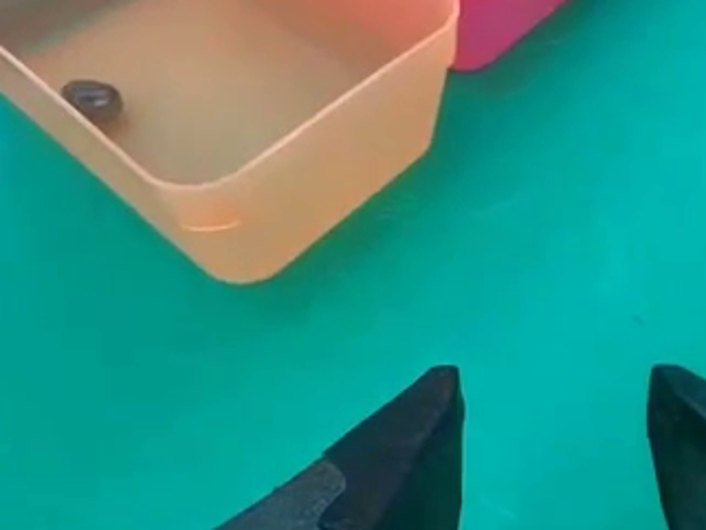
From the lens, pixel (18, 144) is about 32.4 cm away.
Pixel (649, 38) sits 34.3 cm from the camera.
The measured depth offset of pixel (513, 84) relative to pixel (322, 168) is 8.1 cm.
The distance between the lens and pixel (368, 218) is 29.1 cm.
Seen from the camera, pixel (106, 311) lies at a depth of 27.7 cm.
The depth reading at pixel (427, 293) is 27.0 cm.
